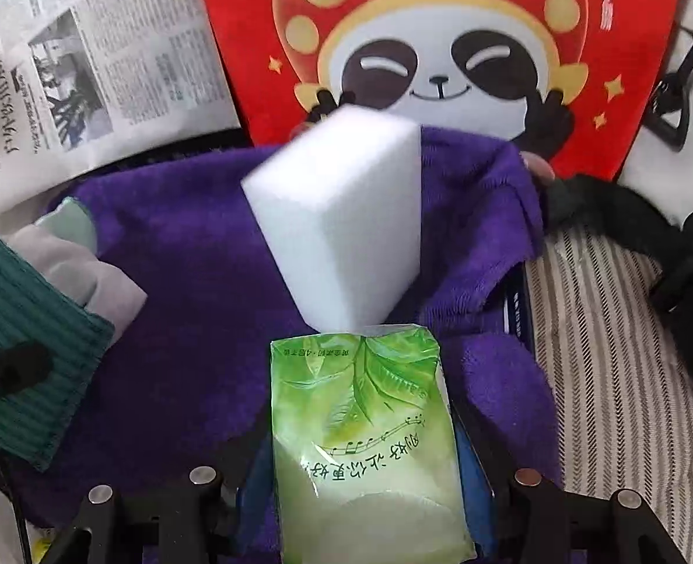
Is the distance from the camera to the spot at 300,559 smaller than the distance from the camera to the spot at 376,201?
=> Yes.
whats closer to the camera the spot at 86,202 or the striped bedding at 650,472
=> The striped bedding at 650,472.
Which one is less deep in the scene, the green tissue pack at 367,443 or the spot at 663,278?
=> The green tissue pack at 367,443.
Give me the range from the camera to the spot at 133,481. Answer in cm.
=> Approximately 13 centimetres.
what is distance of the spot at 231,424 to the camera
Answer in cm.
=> Approximately 14 centimetres.
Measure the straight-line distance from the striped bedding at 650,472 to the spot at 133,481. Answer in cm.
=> Approximately 24 centimetres.
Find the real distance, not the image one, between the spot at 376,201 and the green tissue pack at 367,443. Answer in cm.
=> Approximately 7 centimetres.
